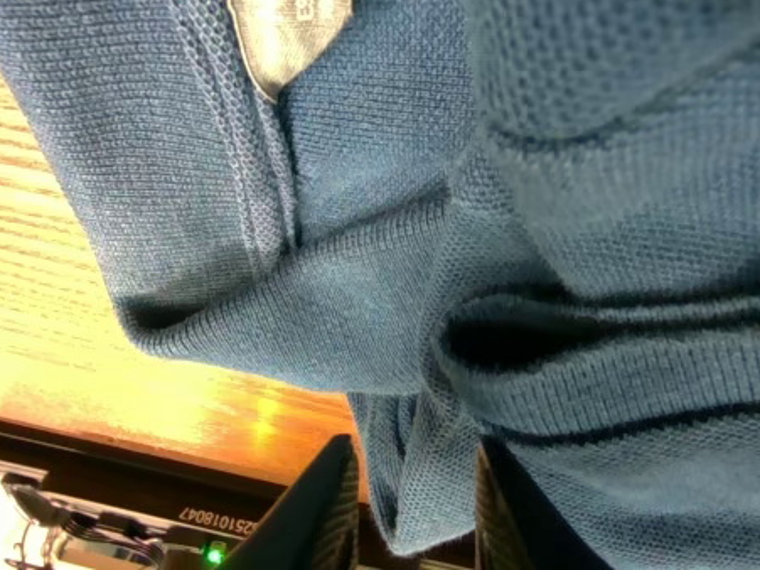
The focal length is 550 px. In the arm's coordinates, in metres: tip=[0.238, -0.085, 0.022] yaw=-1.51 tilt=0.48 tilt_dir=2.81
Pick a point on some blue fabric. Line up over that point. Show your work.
Blue fabric: pixel (572, 226)
Where the gripper would land: (422, 418)
Gap right in the image: about 0.016 m
Gap up in the image: about 0.050 m
Image right, in the arm's axes = (cos(yaw), sin(yaw)) = (cos(-1.51), sin(-1.51)) = (0.061, -0.998)
Image up, in the arm's axes = (-sin(yaw), cos(yaw)) = (0.998, 0.061)
Move = gap right * image right + gap up * image up = 0.016 * (0.061, -0.998) + 0.050 * (0.998, 0.061) = (0.051, -0.013) m
New position = tip + move = (0.238, -0.085) + (0.051, -0.013) = (0.289, -0.098) m
Distance to move = sqrt(0.051^2 + (-0.013)^2) = 0.053 m
Lined up before moving (within 0.02 m)? 0.053 >= 0.02, so no
